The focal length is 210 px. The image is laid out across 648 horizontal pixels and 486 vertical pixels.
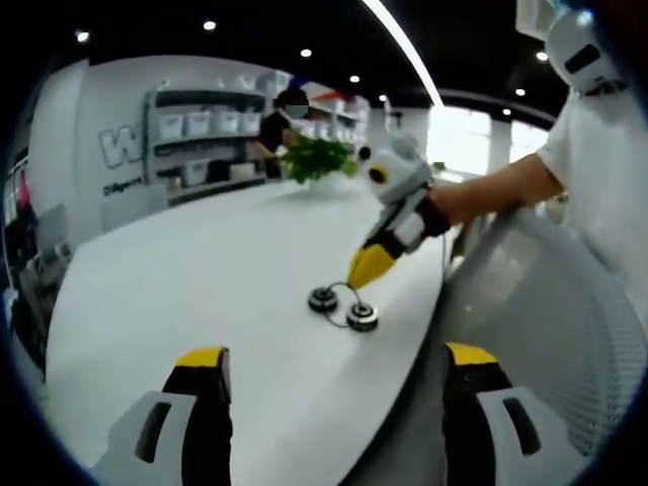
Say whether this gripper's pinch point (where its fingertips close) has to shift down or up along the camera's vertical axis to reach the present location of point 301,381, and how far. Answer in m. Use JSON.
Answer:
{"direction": "down", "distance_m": 0.080}

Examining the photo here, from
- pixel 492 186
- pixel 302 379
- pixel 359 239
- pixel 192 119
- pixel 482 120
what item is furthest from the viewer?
pixel 482 120

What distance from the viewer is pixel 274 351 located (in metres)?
0.227

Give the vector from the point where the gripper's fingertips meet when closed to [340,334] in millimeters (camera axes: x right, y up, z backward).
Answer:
(9, -50, -142)

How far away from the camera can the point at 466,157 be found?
398.8cm

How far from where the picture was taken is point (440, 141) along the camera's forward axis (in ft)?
13.795

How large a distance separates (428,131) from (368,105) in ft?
5.225

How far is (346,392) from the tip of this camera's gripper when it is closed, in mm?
109

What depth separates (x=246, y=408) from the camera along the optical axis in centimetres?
15.5

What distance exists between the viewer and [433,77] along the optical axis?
10.122 feet

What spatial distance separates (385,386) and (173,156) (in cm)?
281.7

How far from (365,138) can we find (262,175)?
9.854ft

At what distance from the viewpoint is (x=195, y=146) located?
6.696 feet

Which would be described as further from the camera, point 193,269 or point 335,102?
point 335,102

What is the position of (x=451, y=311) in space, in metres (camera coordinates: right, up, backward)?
(0.191, -0.099, -0.294)

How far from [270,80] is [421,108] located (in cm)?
394.3

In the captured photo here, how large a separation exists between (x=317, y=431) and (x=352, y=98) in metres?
4.917

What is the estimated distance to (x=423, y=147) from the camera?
4499mm

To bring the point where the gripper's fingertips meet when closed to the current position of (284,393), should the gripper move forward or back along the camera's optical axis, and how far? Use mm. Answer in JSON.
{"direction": "forward", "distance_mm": 62}

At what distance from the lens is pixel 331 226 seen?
62.0cm

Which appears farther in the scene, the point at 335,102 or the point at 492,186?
the point at 335,102

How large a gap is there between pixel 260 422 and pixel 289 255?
0.340 meters

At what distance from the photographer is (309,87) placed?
3.106 m

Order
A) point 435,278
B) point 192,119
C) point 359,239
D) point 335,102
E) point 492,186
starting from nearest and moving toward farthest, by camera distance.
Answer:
point 492,186, point 435,278, point 359,239, point 192,119, point 335,102

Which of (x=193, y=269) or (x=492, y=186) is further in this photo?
(x=193, y=269)

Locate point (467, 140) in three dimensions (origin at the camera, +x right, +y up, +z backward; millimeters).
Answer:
(3198, 2553, -3839)

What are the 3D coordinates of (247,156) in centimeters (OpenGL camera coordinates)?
(-118.4, 131.6, -270.0)
